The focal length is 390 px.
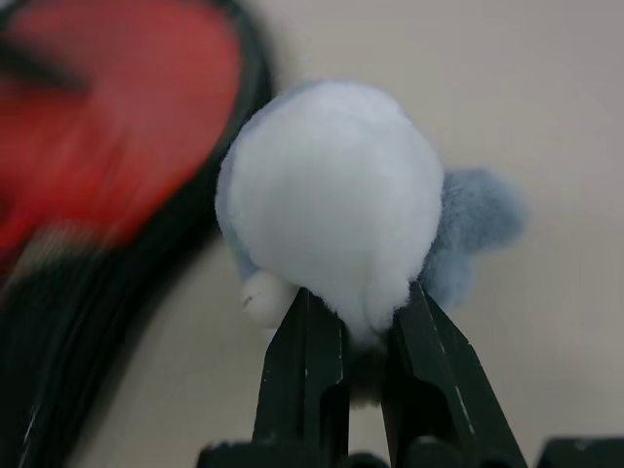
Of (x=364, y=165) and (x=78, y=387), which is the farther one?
(x=78, y=387)

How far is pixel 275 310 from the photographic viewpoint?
7.9 centimetres

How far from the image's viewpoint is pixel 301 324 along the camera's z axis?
0.217 feet

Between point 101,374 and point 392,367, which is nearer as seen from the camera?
point 392,367

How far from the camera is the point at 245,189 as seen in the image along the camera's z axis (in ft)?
0.24

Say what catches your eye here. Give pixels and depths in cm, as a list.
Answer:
- fluffy white-grey ball (336, 209): 6.7 cm

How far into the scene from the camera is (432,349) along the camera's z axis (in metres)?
0.06

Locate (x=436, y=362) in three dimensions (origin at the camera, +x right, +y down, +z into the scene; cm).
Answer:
(2.1, 2.0, 6.1)

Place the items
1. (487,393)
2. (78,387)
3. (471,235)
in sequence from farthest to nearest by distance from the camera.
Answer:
(78,387) → (471,235) → (487,393)

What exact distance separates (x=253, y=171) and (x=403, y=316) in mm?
38

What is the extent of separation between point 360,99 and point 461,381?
0.05 metres

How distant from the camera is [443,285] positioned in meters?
0.09

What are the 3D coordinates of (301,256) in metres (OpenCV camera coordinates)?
(-0.001, 0.004, 0.072)

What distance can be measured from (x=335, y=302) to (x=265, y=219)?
0.02 meters

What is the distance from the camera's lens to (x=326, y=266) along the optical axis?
0.227 feet

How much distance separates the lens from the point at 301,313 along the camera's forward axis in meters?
0.07

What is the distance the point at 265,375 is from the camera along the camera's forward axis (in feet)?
0.20

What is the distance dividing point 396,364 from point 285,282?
0.087 ft
